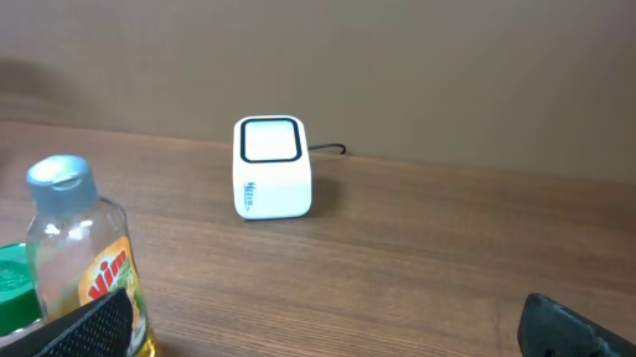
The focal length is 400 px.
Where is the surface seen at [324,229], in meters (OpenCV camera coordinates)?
(0.007, 0.059, 0.464)

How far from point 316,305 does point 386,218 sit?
0.164 meters

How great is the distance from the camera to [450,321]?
34.3 cm

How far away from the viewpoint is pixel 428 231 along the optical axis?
0.462m

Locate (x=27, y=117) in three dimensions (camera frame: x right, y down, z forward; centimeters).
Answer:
(-55.1, -11.7, 76.5)

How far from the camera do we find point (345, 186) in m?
0.556

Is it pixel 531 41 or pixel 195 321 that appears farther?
pixel 531 41

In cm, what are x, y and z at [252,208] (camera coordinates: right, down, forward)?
(-7.6, 3.5, 47.1)

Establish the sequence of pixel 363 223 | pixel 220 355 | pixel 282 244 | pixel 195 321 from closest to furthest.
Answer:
pixel 220 355 → pixel 195 321 → pixel 282 244 → pixel 363 223

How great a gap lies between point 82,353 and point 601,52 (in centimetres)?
62.6

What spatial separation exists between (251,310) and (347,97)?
1.198 feet

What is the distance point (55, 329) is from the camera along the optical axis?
74 millimetres

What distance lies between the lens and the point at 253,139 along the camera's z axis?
499 mm

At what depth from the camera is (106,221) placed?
243mm

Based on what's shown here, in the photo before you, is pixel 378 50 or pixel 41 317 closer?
pixel 41 317

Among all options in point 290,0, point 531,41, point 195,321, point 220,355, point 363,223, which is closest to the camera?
point 220,355

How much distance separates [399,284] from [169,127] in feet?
1.654

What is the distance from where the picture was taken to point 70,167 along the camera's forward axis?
224mm

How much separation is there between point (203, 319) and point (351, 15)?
0.428 m

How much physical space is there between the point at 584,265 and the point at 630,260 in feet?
0.181

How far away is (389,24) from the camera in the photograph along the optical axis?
54.7 cm

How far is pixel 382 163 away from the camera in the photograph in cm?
62.7

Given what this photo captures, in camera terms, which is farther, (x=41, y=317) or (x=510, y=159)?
(x=510, y=159)
